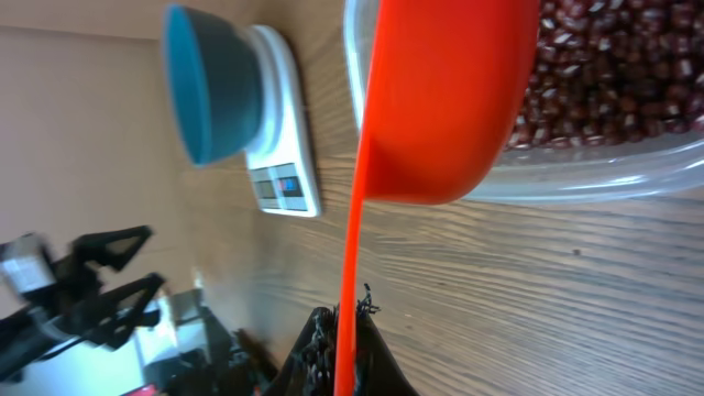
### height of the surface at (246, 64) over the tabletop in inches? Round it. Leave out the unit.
2

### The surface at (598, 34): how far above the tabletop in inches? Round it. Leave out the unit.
1

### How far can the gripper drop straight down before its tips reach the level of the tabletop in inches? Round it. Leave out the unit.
6

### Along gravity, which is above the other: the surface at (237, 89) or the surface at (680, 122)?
surface at (237, 89)

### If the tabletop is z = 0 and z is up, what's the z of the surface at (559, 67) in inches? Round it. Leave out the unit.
1

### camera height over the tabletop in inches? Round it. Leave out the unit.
7

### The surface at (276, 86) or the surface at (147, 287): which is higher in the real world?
surface at (147, 287)

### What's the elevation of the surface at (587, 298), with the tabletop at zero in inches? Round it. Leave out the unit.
0

